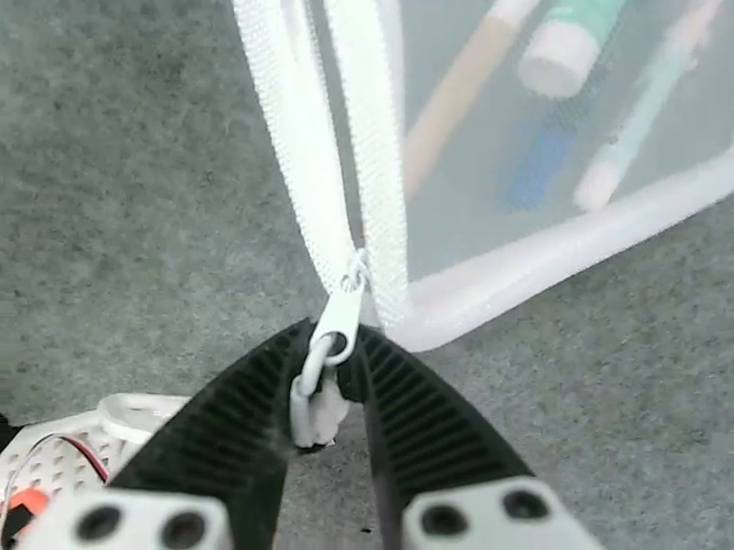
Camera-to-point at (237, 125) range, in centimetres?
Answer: approx. 20.8 cm
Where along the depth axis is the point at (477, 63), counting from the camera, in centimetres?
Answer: approx. 20.5 cm
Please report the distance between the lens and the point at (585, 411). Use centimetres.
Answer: approx. 25.5 cm
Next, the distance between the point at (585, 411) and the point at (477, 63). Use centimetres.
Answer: approx. 17.1 cm
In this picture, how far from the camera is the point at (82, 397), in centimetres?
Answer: approx. 23.8 cm
